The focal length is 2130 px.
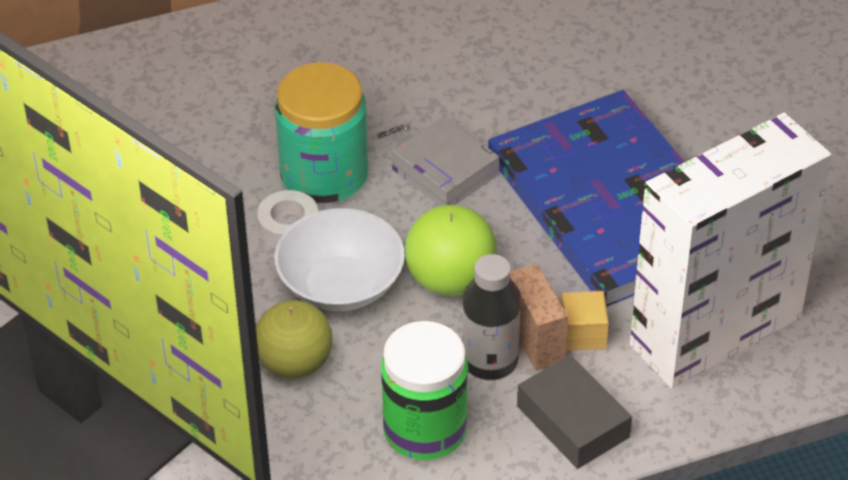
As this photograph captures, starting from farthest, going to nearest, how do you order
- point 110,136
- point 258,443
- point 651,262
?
point 651,262 → point 258,443 → point 110,136

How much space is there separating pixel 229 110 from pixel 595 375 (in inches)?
19.10

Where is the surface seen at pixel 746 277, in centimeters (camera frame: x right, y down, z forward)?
(27.6, 3.2, 182.1)

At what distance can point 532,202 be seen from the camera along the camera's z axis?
200.4cm

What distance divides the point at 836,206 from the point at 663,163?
168 millimetres

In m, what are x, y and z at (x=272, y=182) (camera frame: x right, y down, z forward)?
(-0.146, -0.055, 2.047)

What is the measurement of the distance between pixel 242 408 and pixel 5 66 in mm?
302

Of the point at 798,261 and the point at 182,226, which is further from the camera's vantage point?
the point at 798,261

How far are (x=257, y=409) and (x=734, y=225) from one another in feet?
1.467

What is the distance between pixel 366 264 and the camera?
1968mm

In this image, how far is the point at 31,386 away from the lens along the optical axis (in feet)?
6.117

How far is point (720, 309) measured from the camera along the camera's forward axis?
1830 millimetres

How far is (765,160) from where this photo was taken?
1.767 meters

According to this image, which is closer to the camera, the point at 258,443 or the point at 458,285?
the point at 258,443

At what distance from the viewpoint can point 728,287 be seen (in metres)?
1.814

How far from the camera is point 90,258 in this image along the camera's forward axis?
5.252ft

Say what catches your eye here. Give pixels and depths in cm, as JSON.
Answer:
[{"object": "jar", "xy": [424, 391], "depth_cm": 174.9}, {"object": "bottle", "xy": [491, 320], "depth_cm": 181.9}]

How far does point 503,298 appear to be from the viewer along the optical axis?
5.948 ft
